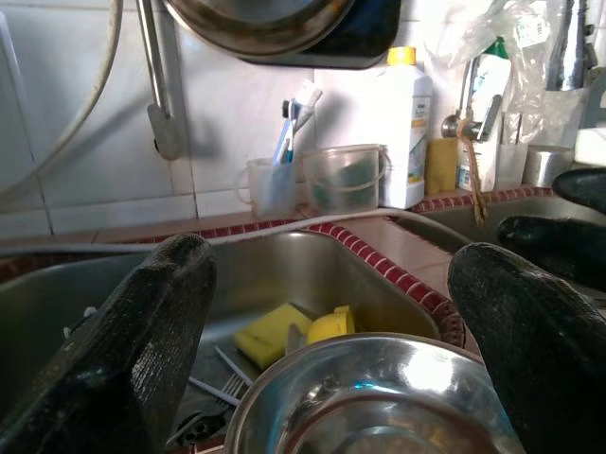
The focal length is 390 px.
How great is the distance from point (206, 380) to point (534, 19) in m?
0.707

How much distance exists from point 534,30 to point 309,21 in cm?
36.8

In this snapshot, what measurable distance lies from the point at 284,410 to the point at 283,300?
1.184ft

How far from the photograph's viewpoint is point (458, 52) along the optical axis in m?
0.628

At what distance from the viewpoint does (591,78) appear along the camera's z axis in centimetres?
48.1

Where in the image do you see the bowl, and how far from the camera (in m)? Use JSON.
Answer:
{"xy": [378, 396], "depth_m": 0.218}

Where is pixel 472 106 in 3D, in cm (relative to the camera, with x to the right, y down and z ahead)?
(28.3, -20.0, 64.2)

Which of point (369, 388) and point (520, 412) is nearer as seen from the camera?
point (520, 412)

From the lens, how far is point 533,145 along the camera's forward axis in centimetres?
71.2

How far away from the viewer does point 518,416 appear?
0.246 ft

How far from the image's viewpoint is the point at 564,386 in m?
0.063

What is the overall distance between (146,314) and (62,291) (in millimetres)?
465

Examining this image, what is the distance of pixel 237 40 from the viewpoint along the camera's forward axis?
19.15 inches

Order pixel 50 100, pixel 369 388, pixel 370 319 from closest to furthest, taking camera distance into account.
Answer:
pixel 369 388 < pixel 370 319 < pixel 50 100

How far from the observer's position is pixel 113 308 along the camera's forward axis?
6.5 centimetres

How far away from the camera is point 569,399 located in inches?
2.44

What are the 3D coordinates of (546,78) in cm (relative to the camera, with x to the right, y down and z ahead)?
(32.3, -19.6, 50.6)

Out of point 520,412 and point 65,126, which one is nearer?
point 520,412
